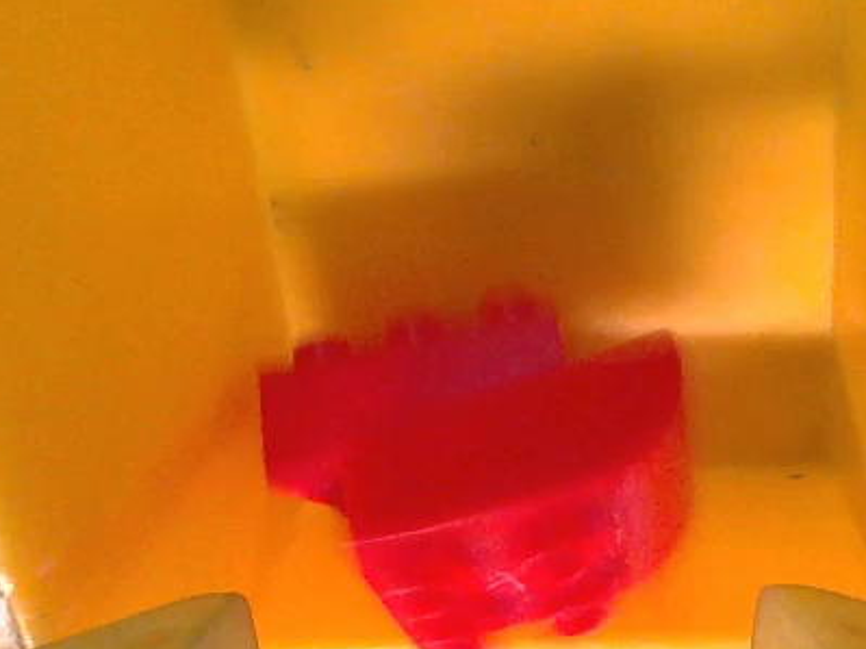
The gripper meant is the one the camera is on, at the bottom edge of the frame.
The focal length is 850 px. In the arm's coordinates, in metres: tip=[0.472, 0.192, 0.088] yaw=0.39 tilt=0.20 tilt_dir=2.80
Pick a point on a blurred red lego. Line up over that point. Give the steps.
Blurred red lego: at (487, 472)
Going straight down, the gripper lands at: (518, 548)
Error right in the picture ≈ -0.004 m
Error up in the picture ≈ 0.009 m
Picture right, in the arm's axes = (cos(yaw), sin(yaw)) = (cos(0.39), sin(0.39)) = (0.925, 0.380)
Picture up, in the arm's axes = (-sin(yaw), cos(yaw)) = (-0.380, 0.925)
Move = error right × picture right + error up × picture up = -0.004 × (0.925, 0.380) + 0.009 × (-0.380, 0.925) = (-0.007, 0.007) m
Target = tip + move = (0.472, 0.192) + (-0.007, 0.007) = (0.465, 0.199) m
Distance to move = √((-0.007)² + 0.007²) = 0.010 m
Lined up before the move (within 0.02 m)? 0.010 < 0.02, so yes
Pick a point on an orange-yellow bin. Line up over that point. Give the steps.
Orange-yellow bin: at (9, 220)
Going straight down, the gripper lands at: (518, 548)
Error right in the picture ≈ -0.052 m
Error up in the picture ≈ 0.045 m
Picture right, in the arm's axes = (cos(yaw), sin(yaw)) = (cos(0.39), sin(0.39)) = (0.925, 0.380)
Picture up, in the arm's axes = (-sin(yaw), cos(yaw)) = (-0.380, 0.925)
Move = error right × picture right + error up × picture up = -0.052 × (0.925, 0.380) + 0.045 × (-0.380, 0.925) = (-0.065, 0.022) m
Target = tip + move = (0.472, 0.192) + (-0.065, 0.022) = (0.407, 0.214) m
Distance to move = √((-0.065)² + 0.022²) = 0.069 m
Lined up before the move (within 0.02 m)? 0.069 ≥ 0.02, so no
